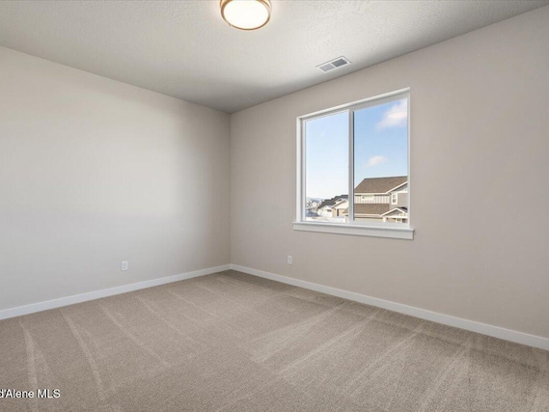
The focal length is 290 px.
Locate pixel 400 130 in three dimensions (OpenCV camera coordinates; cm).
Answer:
(138, -82, 315)

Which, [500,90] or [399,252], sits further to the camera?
[399,252]

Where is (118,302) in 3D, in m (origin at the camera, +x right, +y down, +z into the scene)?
(-1.81, 1.12, 3.27)

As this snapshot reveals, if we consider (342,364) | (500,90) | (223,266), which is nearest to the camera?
(342,364)

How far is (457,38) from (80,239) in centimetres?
445

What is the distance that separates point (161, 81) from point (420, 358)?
3.99 meters

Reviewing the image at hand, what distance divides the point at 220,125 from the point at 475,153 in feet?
12.0

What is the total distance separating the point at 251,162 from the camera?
4642 millimetres

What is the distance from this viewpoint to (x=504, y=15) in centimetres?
238

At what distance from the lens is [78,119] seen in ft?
10.7

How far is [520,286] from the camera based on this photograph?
2.37 metres

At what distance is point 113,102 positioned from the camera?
3555 mm

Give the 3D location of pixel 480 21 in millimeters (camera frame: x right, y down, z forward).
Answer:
(1738, -1559, 2451)

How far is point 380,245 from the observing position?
3.17 metres

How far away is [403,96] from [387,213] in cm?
127

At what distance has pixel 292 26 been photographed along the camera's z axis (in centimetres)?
251

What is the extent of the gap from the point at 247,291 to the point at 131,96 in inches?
118

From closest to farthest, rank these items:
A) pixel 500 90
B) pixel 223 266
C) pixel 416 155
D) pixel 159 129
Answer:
pixel 500 90 < pixel 416 155 < pixel 159 129 < pixel 223 266

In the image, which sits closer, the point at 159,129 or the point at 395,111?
the point at 395,111

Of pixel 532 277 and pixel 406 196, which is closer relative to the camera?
pixel 532 277

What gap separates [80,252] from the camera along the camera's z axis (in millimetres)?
3294

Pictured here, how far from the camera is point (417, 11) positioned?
2.31 meters

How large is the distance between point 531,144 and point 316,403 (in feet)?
8.31
